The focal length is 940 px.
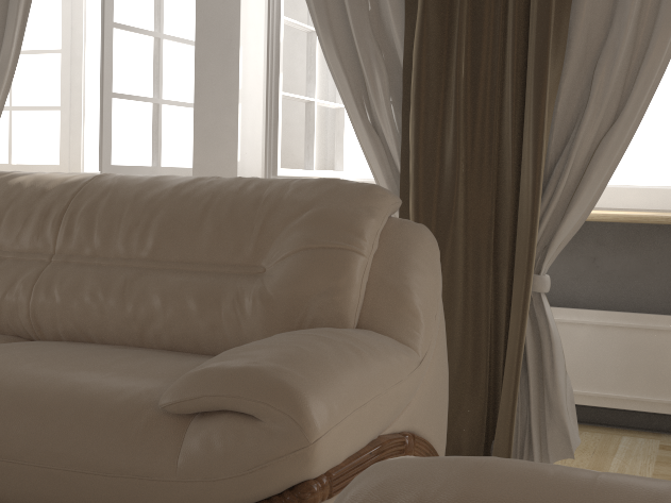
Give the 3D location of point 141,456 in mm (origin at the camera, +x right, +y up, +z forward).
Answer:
(-361, -382, 1795)

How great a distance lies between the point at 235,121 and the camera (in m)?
3.65

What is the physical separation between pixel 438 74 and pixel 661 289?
1.25 meters

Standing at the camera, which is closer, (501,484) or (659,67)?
(501,484)

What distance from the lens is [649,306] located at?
136 inches

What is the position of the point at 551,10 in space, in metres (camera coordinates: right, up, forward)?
(0.63, 0.70, 2.70)

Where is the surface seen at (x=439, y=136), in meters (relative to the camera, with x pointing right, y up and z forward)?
(0.32, 0.35, 2.86)

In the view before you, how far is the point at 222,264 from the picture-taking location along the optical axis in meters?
2.42

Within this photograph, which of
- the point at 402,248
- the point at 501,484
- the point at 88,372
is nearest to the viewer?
the point at 501,484

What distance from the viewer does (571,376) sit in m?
3.46

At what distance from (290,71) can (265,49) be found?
16 centimetres

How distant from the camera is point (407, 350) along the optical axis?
2.23m

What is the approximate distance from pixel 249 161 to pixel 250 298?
154cm

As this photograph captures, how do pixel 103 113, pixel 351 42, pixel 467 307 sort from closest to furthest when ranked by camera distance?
1. pixel 467 307
2. pixel 351 42
3. pixel 103 113

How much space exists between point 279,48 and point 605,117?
47.3 inches

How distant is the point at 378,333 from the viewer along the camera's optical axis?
226 cm

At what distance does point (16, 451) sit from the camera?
1.90 metres

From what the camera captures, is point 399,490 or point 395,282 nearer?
point 399,490

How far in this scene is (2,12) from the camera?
365 centimetres

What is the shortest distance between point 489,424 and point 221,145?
59.6 inches

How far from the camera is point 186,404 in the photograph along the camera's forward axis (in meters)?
1.79

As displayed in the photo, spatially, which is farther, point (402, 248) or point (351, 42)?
point (351, 42)

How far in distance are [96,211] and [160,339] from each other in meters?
0.45
